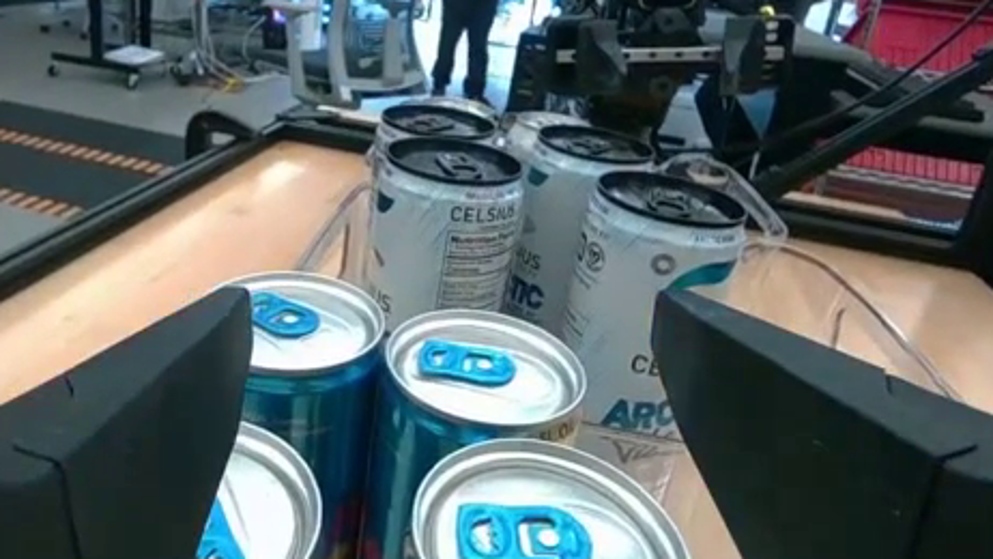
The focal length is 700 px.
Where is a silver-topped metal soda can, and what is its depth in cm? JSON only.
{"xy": [525, 508], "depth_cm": 13.6}
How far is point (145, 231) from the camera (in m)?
0.547
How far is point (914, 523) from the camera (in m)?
0.062
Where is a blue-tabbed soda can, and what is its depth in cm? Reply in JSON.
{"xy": [317, 317], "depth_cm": 19.6}
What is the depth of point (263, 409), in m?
0.173
